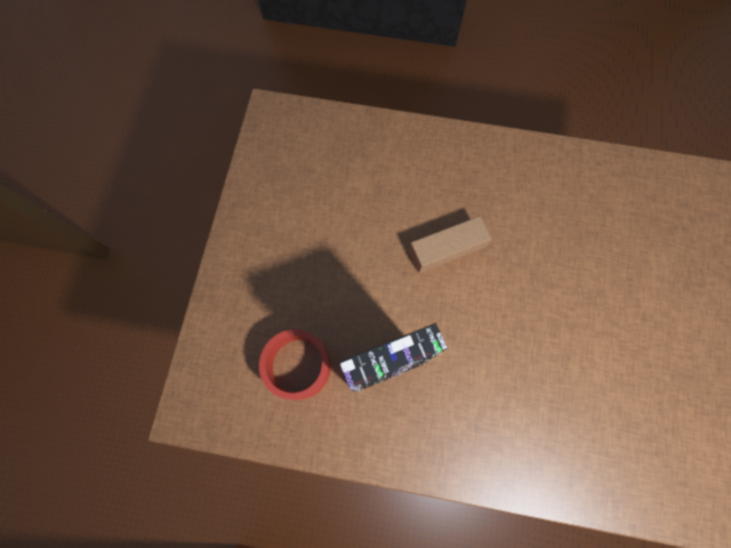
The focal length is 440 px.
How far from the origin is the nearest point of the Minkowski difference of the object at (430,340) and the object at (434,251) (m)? 0.11
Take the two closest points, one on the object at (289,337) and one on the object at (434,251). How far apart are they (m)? 0.18
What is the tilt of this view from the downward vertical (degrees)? 16
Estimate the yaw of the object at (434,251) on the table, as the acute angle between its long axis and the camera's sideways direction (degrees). 22
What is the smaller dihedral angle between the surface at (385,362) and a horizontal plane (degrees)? 0
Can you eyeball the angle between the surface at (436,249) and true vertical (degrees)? 90
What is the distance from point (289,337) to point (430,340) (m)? 0.24
